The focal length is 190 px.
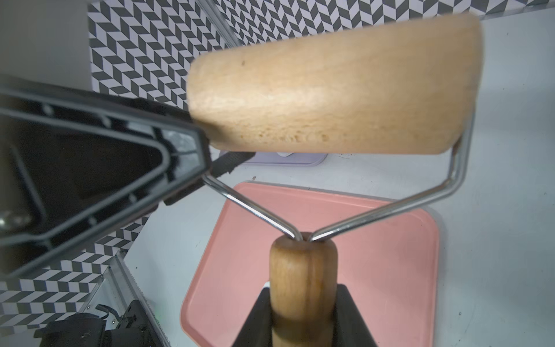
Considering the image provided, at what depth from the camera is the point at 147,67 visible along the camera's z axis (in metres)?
0.538

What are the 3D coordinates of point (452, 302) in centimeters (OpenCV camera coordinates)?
(17.2, 12.1, 20.4)

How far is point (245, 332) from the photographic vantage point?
59 mm

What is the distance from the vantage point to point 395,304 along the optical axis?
0.731 feet

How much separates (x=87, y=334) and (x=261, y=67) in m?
0.473

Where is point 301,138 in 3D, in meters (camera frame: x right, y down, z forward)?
(0.005, -0.014, 0.067)

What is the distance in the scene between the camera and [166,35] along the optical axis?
1.803 ft

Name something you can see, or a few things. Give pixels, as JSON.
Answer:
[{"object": "wire-framed roller", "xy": [331, 87]}]

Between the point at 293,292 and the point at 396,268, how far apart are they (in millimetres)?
224

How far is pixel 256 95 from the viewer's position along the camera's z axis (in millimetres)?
65

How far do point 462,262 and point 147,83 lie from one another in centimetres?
76.1

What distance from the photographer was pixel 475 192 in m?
0.236

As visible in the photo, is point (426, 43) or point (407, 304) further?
point (407, 304)

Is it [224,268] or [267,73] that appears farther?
[224,268]

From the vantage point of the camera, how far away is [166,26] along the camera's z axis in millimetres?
544

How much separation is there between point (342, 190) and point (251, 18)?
0.565 m

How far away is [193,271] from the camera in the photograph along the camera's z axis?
1.307ft

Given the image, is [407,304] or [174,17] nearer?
[407,304]
